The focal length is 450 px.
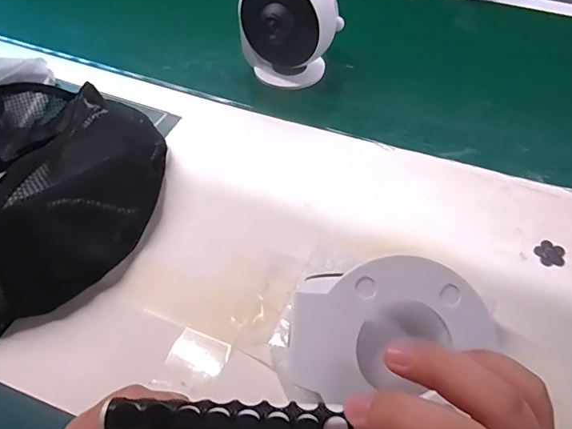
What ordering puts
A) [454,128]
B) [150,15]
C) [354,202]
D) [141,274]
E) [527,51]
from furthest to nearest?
[150,15] → [527,51] → [454,128] → [354,202] → [141,274]

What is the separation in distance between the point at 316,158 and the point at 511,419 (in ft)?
1.197

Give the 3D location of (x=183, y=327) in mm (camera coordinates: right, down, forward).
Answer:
(-82, 91, 372)

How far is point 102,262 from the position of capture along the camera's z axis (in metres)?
0.393

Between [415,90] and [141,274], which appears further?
[415,90]

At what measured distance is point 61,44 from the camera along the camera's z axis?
93.0 cm

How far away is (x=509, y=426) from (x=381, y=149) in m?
0.373

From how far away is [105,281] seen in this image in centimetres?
39.5

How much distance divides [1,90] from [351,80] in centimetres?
40.8

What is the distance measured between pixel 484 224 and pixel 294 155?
0.209 metres

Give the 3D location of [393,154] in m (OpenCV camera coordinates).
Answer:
(0.120, -0.068, 0.487)

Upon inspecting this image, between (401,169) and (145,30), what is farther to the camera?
(145,30)

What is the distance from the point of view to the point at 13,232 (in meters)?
0.353

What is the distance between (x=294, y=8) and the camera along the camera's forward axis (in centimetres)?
50.6

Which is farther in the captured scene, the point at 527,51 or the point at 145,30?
the point at 145,30

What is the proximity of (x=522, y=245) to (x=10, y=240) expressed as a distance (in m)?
0.437

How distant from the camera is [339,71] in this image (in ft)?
1.924

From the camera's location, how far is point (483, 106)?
0.529 m

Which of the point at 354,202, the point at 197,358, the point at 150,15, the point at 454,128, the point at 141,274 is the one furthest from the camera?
the point at 150,15

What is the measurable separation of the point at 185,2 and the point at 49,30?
280 mm

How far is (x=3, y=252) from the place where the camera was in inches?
13.88

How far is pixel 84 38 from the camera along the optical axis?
94.1cm

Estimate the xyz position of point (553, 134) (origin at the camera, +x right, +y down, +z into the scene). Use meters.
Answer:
(0.310, -0.094, 0.498)
